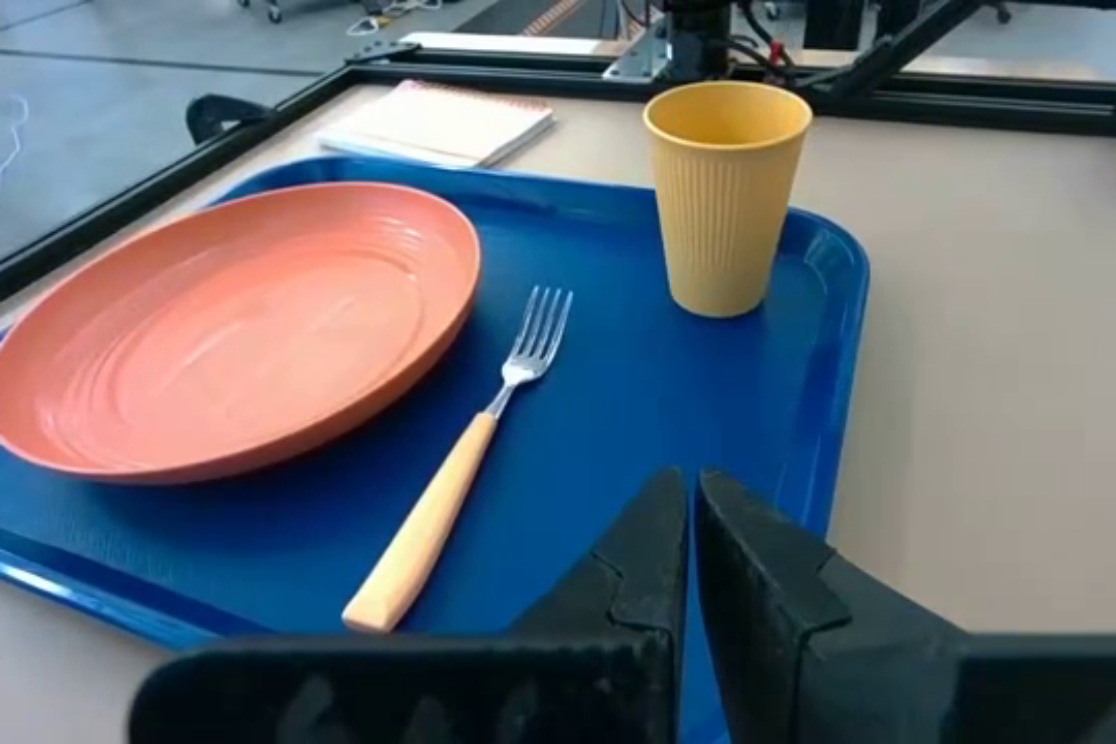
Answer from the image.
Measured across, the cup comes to 69mm.
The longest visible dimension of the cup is 127mm.
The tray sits 287mm from the camera.
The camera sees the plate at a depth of 405mm.
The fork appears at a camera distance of 263mm.
